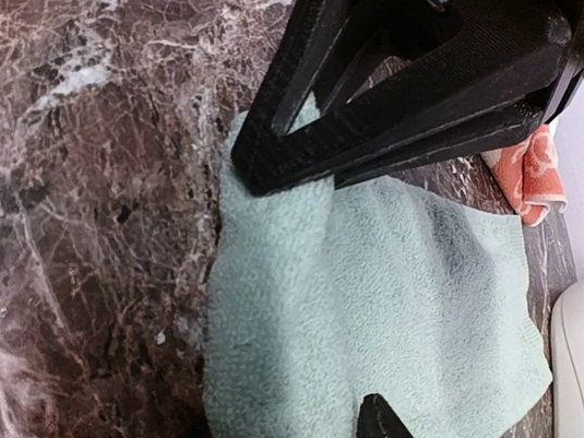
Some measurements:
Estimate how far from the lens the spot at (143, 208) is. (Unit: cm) 10.0
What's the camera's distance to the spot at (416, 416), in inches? 5.1
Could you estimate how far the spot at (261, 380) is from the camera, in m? 0.083
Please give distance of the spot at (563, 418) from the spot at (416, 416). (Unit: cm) 26.1
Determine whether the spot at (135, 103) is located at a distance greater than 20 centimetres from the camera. no
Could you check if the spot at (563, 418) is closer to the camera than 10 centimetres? no
